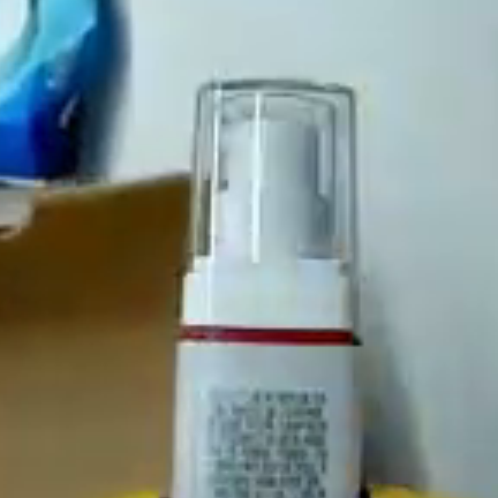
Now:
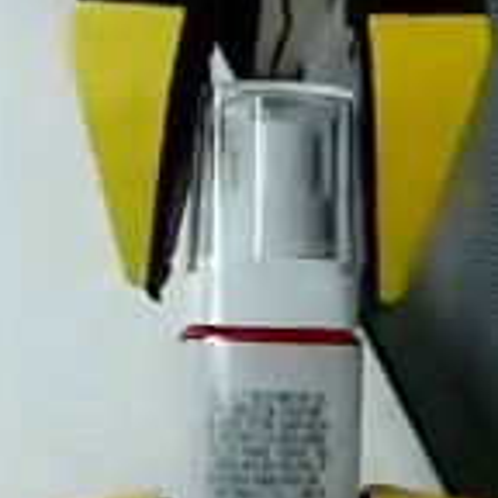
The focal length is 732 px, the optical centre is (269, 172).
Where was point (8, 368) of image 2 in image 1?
[227, 30]
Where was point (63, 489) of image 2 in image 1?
hidden
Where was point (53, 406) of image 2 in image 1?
[267, 65]
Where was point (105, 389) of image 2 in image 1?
[320, 56]
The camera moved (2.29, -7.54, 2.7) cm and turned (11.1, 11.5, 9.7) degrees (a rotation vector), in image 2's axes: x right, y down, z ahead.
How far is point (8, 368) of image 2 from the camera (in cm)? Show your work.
In image 1: (227, 30)
Lens distortion: too large to triangulate
Depth by eye ≈ 29.0 cm
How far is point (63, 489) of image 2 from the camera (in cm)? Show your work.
In image 1: hidden, so can't triangulate
Depth by eye ≈ 25.7 cm
